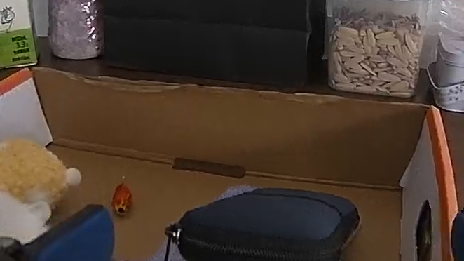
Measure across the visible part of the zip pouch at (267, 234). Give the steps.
Actual span ≈ 7.5 cm
Endpoints: (175, 223), (348, 244)
Span in the image = √((348 - 175)² + (244 - 223)²) = 174 px
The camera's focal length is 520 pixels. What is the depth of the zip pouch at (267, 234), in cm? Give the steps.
Distance = focal length · actual span / span in the image = 520 · 7.5 / 174 = 22.4 cm
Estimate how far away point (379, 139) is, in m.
0.36
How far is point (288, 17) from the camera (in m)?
0.55
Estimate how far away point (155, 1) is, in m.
0.59
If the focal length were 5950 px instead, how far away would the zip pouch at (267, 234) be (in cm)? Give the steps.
Distance = focal length · actual span / span in the image = 5950 · 7.5 / 174 = 256.5 cm
